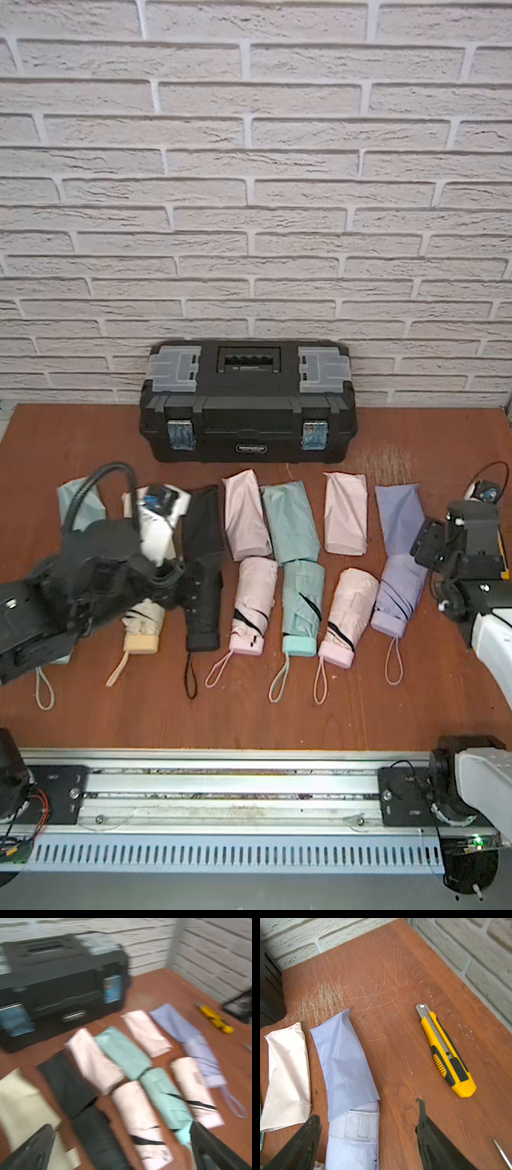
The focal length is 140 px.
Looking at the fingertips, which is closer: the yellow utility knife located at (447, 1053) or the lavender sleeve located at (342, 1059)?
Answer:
lavender sleeve
